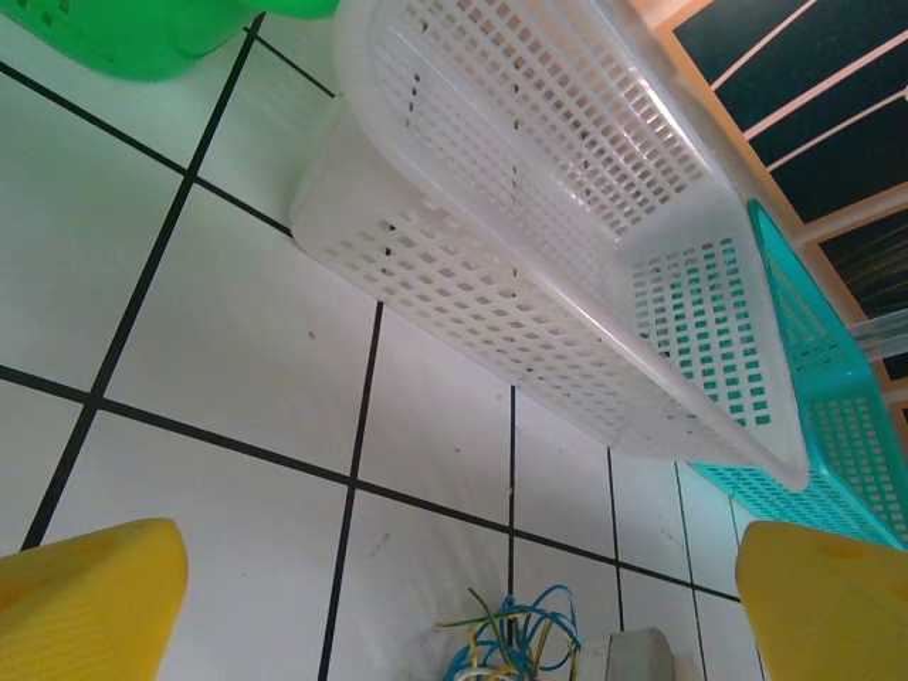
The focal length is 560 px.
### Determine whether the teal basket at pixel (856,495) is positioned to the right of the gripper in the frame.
Yes.

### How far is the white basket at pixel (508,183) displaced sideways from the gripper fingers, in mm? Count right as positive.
37

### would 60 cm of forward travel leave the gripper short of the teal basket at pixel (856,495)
No.

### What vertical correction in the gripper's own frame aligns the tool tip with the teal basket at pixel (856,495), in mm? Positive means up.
-201

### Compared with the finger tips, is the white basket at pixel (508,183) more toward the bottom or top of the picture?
Top.

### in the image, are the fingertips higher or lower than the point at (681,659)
Higher.

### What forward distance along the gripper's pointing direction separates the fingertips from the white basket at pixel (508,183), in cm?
33.7

